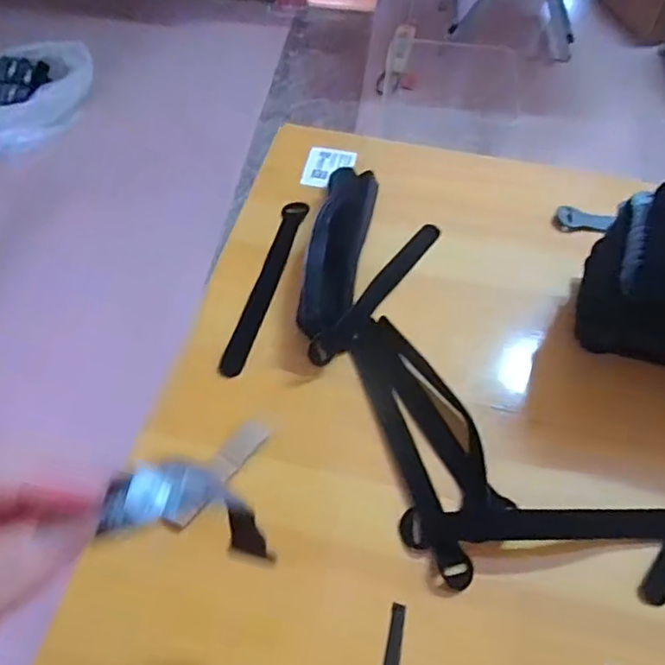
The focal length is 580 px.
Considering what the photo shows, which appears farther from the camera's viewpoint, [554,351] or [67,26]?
[67,26]

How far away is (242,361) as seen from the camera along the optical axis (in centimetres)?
46.5

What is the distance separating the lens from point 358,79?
4.979 feet

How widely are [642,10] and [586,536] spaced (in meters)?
1.751

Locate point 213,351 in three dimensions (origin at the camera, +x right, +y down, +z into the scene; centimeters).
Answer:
(-9.5, 1.5, 46.2)

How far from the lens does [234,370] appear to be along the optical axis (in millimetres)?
459

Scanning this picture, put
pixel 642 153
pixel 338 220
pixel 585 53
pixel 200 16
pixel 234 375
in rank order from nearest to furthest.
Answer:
1. pixel 234 375
2. pixel 338 220
3. pixel 642 153
4. pixel 585 53
5. pixel 200 16

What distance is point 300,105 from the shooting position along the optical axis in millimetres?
1453

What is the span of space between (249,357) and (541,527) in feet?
0.817

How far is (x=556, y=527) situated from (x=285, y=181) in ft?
1.287

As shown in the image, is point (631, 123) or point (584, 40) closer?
point (631, 123)

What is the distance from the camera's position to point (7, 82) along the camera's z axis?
134.5 centimetres

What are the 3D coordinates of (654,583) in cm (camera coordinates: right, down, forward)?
(21.2, 16.6, 38.0)

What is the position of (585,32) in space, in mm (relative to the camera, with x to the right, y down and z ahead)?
(735, -874, 1675)

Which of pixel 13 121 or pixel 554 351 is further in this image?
pixel 13 121

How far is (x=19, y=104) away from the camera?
133.4 centimetres

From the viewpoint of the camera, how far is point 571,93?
148.6 cm

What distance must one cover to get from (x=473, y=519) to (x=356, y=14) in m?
1.664

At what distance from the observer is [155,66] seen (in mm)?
1796

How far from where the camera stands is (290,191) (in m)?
0.567

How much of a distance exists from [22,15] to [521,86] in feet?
4.668

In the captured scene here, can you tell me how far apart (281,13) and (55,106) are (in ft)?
2.525

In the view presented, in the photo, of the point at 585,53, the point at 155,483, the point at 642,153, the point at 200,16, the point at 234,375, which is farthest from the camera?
the point at 200,16
